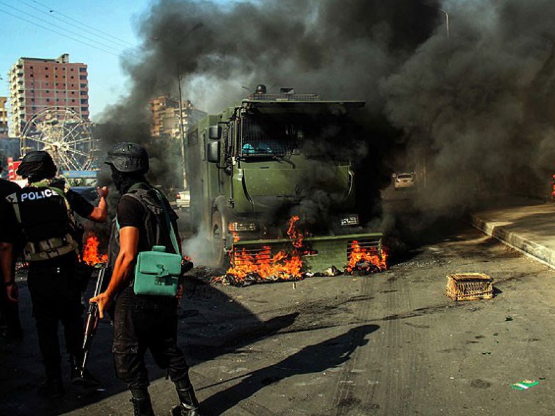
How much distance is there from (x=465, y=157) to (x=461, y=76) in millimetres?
1792

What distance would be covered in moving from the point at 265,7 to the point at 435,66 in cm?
735

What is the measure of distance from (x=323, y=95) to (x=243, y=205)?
5.44 m

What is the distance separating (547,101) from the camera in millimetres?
12503

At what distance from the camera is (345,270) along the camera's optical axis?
29.5ft

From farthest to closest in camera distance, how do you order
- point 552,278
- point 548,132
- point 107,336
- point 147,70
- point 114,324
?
point 147,70
point 548,132
point 552,278
point 107,336
point 114,324

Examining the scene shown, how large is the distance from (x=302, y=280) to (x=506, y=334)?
147 inches

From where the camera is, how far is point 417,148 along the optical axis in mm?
12115

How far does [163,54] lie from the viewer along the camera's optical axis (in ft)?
70.7

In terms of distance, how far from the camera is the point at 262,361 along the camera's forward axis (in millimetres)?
5069

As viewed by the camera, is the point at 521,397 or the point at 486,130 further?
the point at 486,130

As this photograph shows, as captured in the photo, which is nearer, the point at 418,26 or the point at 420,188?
the point at 418,26

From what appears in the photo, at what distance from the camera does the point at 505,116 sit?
40.1 feet

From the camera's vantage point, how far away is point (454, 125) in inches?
478

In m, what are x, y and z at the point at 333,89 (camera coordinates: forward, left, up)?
(13.29, -1.28, 2.74)

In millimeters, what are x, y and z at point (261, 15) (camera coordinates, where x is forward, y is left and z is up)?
(17824, 511, 5968)

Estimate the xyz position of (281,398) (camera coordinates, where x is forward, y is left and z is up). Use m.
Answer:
(4.15, -0.03, -1.38)

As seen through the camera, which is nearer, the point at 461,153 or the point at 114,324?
the point at 114,324

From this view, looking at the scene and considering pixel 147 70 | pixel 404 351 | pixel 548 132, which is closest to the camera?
pixel 404 351

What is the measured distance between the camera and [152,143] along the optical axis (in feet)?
65.4

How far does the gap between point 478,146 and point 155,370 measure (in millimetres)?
9684

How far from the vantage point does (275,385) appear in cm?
443

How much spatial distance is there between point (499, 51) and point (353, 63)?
3393 millimetres
